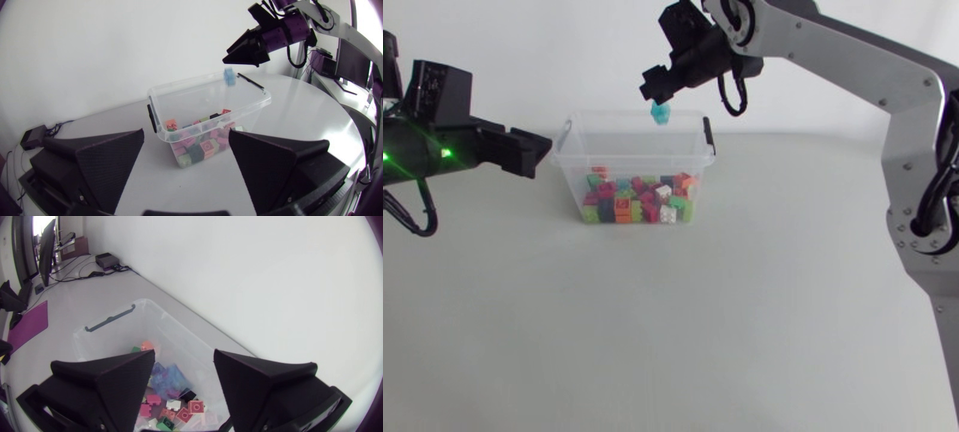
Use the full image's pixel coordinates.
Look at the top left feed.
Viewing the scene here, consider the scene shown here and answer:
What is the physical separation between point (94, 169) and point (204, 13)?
67.1 cm

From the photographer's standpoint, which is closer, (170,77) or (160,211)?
(160,211)

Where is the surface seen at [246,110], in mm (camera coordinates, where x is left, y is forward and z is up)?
(-126, 263, -25)

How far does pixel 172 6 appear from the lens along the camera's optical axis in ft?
1.582

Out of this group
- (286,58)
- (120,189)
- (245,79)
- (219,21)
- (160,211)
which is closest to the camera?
(120,189)

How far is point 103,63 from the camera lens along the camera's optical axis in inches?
19.11

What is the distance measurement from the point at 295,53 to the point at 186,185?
1.540 metres

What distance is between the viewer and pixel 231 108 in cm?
45.2

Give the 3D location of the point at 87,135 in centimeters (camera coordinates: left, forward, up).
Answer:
(41.2, 44.0, -15.8)

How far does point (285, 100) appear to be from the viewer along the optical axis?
559mm

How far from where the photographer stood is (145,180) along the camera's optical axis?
30.6cm

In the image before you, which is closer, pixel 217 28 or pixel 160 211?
pixel 160 211

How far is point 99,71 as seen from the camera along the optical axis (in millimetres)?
494

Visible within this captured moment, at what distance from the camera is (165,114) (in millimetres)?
401

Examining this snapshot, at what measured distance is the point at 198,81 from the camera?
1.310 feet

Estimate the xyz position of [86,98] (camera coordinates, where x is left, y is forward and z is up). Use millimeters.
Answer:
(470, 518, -4)

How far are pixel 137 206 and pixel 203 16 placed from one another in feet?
2.450

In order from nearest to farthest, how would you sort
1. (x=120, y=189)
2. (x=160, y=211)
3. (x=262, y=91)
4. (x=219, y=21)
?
(x=120, y=189)
(x=160, y=211)
(x=262, y=91)
(x=219, y=21)

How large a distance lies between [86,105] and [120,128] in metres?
0.243

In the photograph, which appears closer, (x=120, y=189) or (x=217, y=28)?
(x=120, y=189)

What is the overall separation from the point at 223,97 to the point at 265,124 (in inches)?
7.84

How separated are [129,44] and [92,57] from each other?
16.6 cm

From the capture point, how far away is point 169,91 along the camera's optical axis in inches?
14.72
